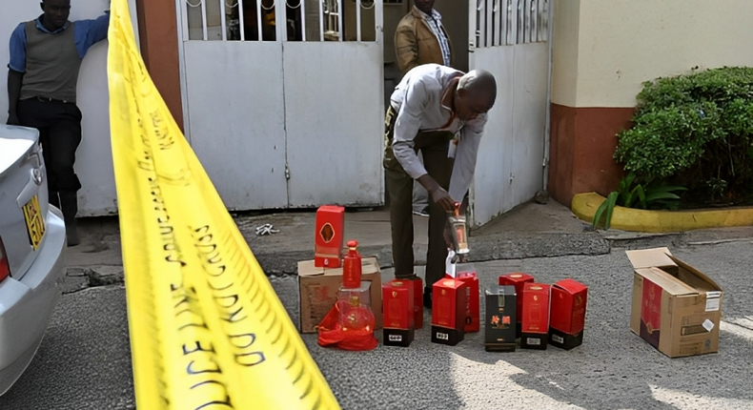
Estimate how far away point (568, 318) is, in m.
3.943
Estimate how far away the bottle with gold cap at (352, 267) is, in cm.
400.4
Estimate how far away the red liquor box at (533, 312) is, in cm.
393.6
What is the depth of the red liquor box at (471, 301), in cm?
417.6
